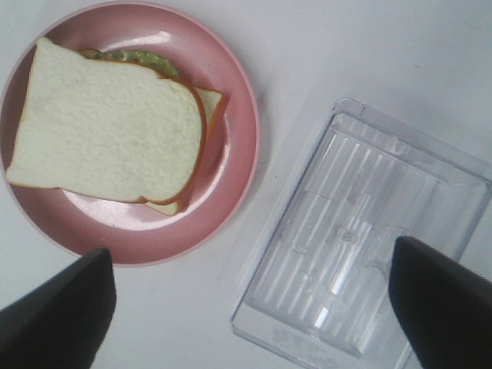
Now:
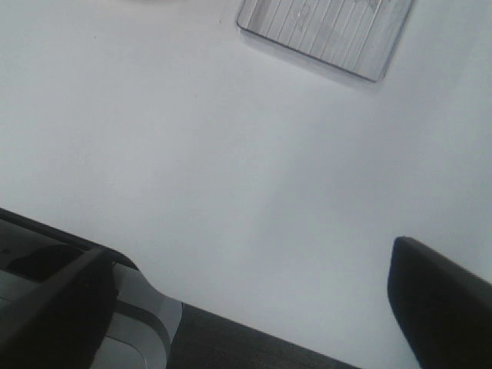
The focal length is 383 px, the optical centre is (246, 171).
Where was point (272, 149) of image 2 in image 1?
out of view
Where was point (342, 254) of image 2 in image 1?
out of view
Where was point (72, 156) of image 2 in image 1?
out of view
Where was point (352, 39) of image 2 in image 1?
[358, 313]
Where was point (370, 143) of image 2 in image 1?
out of view
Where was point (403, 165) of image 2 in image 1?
out of view
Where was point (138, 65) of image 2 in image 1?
[117, 326]
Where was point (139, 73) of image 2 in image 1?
[117, 334]
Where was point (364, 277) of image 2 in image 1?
out of view
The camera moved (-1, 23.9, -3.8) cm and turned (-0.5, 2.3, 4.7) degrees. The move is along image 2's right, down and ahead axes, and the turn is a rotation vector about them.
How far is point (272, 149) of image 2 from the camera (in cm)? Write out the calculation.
Match in image 1: out of view, so can't triangulate
Depth ≈ 37.5 cm
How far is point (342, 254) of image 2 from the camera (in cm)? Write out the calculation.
Match in image 1: out of view, so can't triangulate
Depth ≈ 38.2 cm
